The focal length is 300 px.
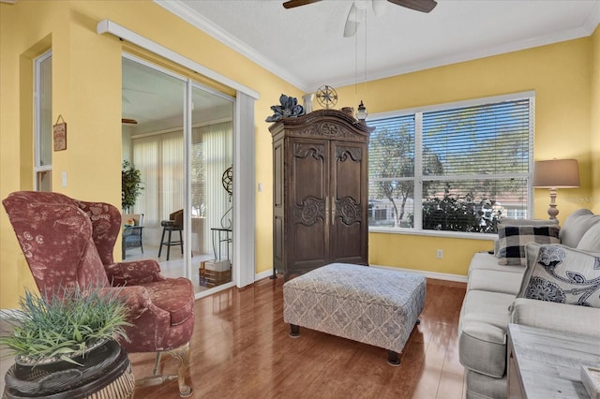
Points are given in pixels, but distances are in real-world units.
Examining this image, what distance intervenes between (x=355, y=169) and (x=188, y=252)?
212cm

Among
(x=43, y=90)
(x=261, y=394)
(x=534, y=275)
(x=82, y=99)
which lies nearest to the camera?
(x=534, y=275)

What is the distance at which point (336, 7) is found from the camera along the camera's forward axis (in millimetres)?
2738

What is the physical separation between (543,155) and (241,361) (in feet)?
12.0

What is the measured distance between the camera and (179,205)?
119 inches

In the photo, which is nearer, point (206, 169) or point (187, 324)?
point (187, 324)

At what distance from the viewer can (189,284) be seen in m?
1.99

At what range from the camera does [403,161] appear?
4125mm

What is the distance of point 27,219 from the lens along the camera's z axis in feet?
4.42

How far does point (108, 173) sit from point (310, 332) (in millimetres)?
2014

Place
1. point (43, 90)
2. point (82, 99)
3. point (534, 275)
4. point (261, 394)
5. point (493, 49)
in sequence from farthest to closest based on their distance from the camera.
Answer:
1. point (493, 49)
2. point (43, 90)
3. point (82, 99)
4. point (261, 394)
5. point (534, 275)

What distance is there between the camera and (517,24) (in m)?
3.01

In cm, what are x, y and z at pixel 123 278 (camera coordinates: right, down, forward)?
(-115, 52, 194)

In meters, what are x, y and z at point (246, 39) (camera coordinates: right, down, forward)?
(-0.60, -1.79, 3.33)

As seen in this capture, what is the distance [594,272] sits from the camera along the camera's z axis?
1156mm

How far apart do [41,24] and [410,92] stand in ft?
12.8

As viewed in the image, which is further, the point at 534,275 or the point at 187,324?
the point at 187,324

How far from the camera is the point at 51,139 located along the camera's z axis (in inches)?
99.7

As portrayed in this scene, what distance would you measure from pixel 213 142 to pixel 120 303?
7.65ft

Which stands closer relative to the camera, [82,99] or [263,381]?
[263,381]

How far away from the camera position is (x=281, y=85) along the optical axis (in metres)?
4.28

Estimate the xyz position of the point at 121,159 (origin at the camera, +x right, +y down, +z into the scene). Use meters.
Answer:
(-1.45, -0.32, 2.41)

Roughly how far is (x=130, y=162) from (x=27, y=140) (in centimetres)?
97
